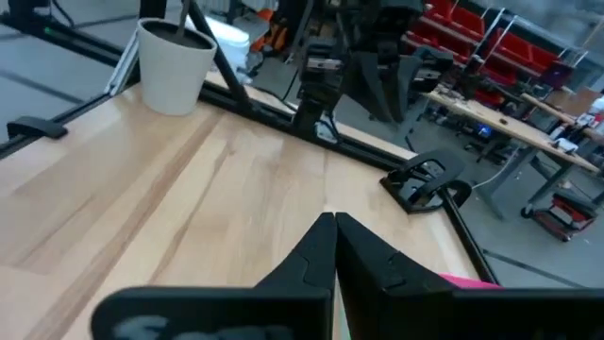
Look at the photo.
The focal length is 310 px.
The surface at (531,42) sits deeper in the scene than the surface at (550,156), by 1.28 m.
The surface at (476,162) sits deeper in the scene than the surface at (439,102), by 1.50 m.
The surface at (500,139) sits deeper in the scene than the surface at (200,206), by 3.36 m.
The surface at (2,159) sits 0.36 m from the camera.
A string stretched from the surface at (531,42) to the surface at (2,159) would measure 5.56 m.
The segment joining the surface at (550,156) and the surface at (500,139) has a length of 0.87 m.
